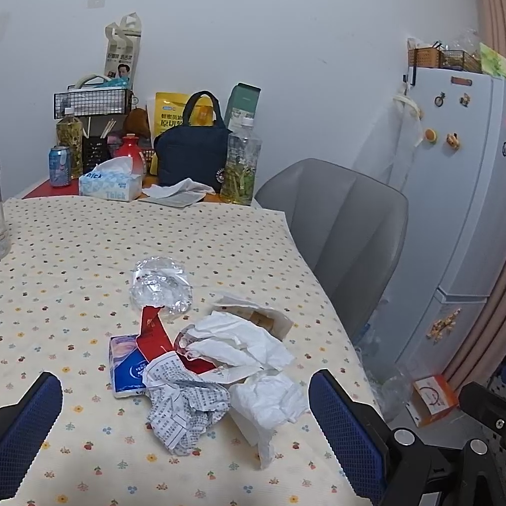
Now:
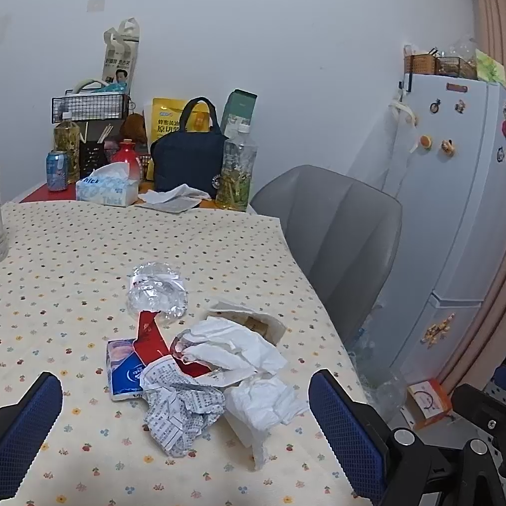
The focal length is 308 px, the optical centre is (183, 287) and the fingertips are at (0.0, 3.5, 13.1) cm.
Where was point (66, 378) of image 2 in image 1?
[68, 376]
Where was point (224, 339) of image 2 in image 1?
[229, 335]
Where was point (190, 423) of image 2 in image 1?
[194, 420]
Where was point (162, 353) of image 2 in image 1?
[165, 349]
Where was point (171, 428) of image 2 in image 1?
[174, 427]
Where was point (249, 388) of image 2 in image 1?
[255, 385]
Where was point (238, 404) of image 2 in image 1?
[243, 401]
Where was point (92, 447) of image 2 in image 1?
[94, 446]
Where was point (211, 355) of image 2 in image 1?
[216, 351]
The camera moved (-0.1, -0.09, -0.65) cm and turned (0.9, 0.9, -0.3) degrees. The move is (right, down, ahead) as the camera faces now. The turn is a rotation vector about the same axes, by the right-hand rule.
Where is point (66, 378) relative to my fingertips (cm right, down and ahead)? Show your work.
In image 1: (68, 376)
Lens distortion: too large to triangulate
Estimated depth ≈ 28.2 cm
Right of the camera ≈ -11.7 cm
Down from the camera ≈ 9.1 cm
Offset = (right, down, depth) − fingertips = (-11.7, 9.1, 28.2) − (0.0, 3.5, 13.1) = (-11.7, 5.6, 15.1) cm
Would closing now pinch that exact spot? no
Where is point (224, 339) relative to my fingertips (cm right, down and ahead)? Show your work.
In image 1: (229, 335)
Lens distortion: small
With the camera's turn undone = (229, 335) rotated by (-0.9, -0.9, 0.3) degrees = (224, 340)
Parallax in y = 340 − 339 = 1 px, too small to triangulate
Estimated depth ≈ 28.8 cm
Right of the camera ≈ 3.9 cm
Down from the camera ≈ 5.0 cm
Offset = (right, down, depth) − fingertips = (3.9, 5.0, 28.8) − (0.0, 3.5, 13.1) = (3.9, 1.5, 15.7) cm
Would closing now pinch that exact spot? no
